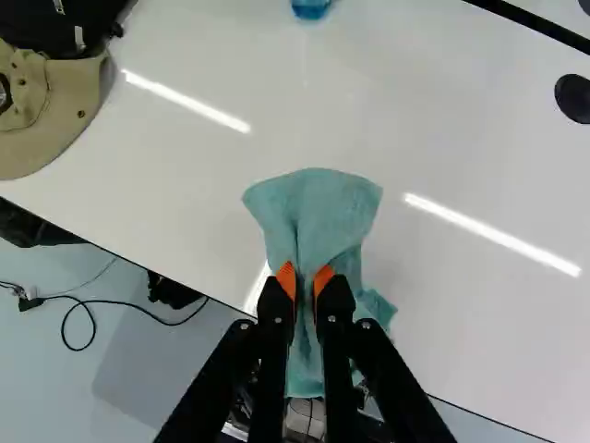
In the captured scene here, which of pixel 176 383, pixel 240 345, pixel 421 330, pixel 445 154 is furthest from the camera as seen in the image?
pixel 176 383

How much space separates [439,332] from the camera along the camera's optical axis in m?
0.28

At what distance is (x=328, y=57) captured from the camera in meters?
0.35

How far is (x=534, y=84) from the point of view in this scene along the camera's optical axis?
1.075ft

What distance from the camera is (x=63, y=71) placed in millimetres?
298

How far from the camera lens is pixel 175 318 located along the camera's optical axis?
1.04 m

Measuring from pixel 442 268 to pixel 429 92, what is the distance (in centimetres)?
26.5

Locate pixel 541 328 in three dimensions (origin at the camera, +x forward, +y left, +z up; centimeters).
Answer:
(27.0, -33.4, -14.5)

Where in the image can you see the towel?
(317, 216)

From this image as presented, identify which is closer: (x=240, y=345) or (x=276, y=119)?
(x=240, y=345)

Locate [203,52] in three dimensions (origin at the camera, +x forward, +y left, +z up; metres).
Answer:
(0.359, 0.145, 0.268)

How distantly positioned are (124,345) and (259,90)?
50.93 inches

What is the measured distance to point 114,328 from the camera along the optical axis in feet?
3.44

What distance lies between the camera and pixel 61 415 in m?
1.00

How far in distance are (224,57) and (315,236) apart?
1.170 ft

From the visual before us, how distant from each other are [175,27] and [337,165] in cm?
35.1

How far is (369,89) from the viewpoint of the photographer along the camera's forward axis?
33.7 centimetres
